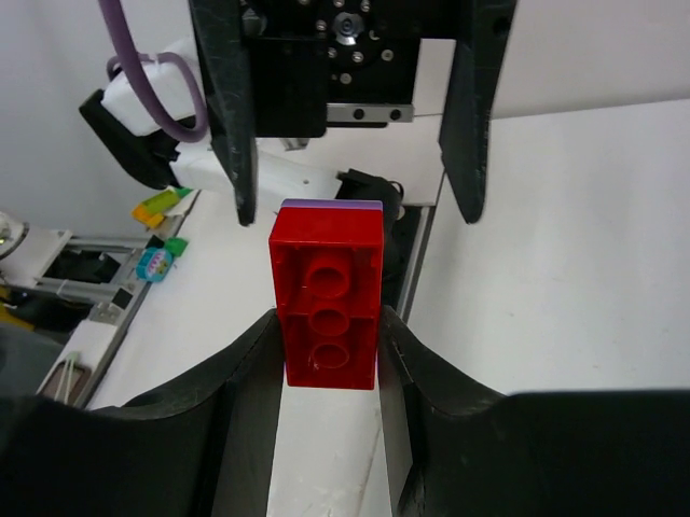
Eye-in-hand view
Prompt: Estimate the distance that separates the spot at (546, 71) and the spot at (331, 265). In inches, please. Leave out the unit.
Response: 23.4

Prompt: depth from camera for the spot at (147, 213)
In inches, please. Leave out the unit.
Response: 32.8

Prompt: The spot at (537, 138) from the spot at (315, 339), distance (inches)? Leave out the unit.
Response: 22.5

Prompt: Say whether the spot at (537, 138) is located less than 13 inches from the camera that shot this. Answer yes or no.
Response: No.

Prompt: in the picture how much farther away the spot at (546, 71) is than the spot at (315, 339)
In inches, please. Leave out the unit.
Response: 17.3

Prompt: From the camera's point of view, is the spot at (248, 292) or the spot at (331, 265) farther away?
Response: spot at (248, 292)

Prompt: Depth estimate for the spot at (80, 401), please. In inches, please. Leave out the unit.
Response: 25.7

